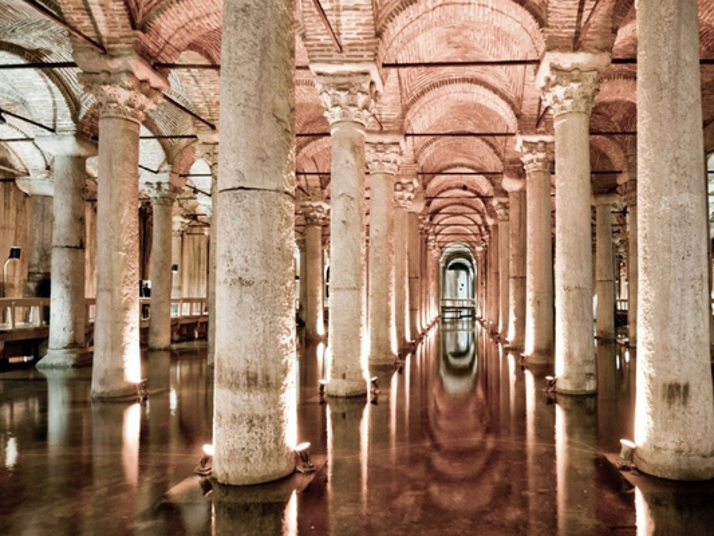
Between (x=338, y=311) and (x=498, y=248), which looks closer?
(x=338, y=311)

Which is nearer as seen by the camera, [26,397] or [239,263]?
[239,263]

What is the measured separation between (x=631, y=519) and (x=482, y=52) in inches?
396

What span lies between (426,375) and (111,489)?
6929mm

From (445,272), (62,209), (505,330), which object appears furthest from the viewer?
(445,272)

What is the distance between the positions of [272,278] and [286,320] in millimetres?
381

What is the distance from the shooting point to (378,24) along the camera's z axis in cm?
844

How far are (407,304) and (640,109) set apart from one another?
12720mm

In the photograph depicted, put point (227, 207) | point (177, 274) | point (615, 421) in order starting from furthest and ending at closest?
point (177, 274) → point (615, 421) → point (227, 207)

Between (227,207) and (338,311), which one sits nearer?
(227,207)

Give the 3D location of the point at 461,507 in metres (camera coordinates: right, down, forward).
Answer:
(0.74, 1.70, 3.76)

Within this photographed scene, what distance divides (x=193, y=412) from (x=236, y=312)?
12.3 feet

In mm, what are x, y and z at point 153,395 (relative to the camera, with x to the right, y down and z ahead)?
(-3172, 1998, 8321)

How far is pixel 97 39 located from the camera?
7.88m

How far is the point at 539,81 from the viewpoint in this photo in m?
8.49

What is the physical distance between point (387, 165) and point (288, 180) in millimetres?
7455

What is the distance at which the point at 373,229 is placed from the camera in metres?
10.8

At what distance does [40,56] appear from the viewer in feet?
37.4

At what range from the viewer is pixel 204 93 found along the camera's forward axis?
11548 mm

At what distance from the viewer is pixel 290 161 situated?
4275mm

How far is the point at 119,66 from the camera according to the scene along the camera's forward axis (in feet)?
25.9

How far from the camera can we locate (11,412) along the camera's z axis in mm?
7301

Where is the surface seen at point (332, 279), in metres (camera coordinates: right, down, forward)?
(-0.36, 0.17, 8.00)
